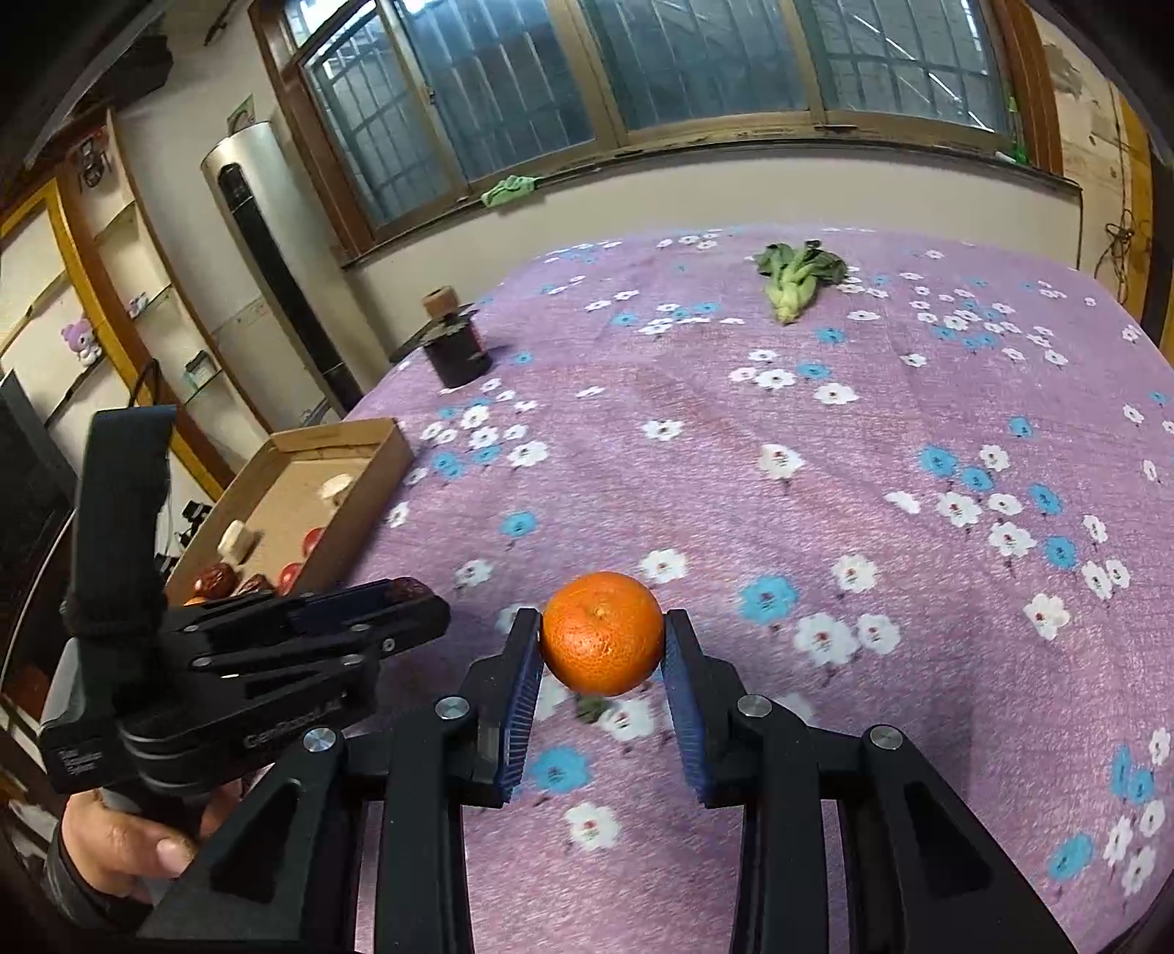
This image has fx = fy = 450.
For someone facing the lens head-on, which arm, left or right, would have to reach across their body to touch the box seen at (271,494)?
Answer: left
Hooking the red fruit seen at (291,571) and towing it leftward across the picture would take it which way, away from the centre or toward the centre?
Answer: away from the centre
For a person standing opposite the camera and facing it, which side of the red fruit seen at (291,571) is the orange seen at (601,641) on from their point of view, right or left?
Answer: left
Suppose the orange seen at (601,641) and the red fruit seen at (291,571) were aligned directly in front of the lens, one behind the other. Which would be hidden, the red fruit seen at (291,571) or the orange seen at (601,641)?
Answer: the red fruit
